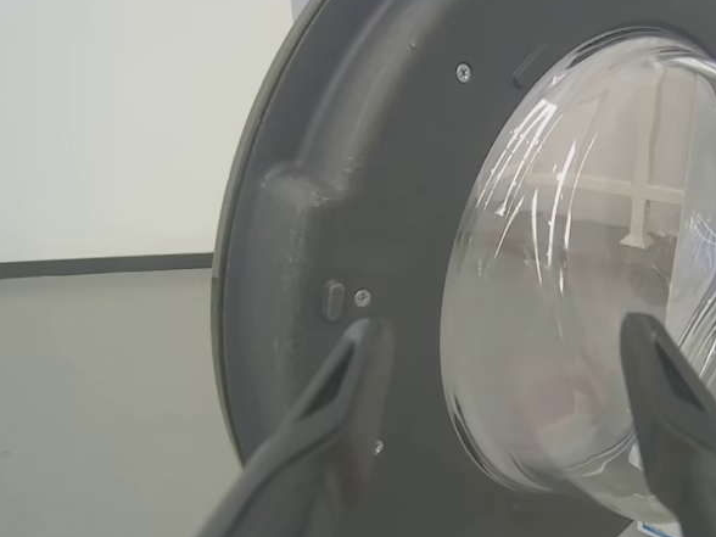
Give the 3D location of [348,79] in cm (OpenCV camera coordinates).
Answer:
(-0.3, -7.6, 24.8)

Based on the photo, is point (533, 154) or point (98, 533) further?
point (98, 533)

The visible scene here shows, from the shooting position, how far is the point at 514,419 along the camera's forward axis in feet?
0.991

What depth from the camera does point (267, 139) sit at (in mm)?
249

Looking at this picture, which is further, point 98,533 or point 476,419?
point 98,533

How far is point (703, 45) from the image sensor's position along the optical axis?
1.110 feet

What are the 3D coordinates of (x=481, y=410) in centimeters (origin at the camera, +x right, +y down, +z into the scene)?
(6.4, 7.6, 30.4)

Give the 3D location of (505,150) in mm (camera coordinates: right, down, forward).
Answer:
(70, -56, 276)

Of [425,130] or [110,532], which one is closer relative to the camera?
[425,130]

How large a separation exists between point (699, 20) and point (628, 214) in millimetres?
152

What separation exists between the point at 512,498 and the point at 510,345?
0.120 metres

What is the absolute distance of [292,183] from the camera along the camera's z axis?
0.806 ft

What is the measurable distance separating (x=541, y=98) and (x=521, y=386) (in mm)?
146

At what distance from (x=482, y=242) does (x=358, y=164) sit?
0.073 metres

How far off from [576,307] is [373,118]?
0.132 metres

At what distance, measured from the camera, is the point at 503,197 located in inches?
10.81

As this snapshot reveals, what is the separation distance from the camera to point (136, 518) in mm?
872

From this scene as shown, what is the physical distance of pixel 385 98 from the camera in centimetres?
24.4

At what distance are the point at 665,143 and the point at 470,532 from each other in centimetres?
24.9

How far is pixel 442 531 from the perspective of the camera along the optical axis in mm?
322

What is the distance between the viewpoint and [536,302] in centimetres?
28.0
